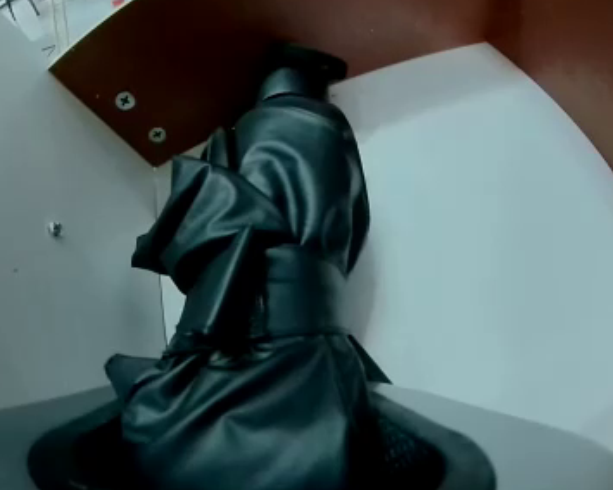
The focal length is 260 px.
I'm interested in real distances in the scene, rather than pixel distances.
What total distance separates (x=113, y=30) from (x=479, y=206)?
0.655 ft

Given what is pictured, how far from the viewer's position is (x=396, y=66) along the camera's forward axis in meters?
0.16

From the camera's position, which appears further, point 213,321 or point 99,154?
point 99,154

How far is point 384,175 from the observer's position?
138mm

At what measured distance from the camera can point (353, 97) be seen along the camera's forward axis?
15.5 centimetres

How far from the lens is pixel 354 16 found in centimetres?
12.2

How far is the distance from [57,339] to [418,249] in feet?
0.51

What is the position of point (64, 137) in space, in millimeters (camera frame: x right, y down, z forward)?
(-113, -54, 86)

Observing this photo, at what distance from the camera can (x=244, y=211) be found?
0.08 meters

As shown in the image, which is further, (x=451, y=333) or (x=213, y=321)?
(x=451, y=333)

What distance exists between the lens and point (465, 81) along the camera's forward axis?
147 millimetres

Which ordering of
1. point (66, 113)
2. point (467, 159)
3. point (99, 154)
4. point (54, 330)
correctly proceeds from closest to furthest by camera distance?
point (54, 330)
point (66, 113)
point (99, 154)
point (467, 159)

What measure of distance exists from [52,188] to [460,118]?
0.21m

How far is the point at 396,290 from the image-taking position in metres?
0.12

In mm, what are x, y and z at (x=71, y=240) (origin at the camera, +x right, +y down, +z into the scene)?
(-95, -2, 79)

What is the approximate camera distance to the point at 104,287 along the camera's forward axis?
9.1 centimetres

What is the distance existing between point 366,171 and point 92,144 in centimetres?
15.1
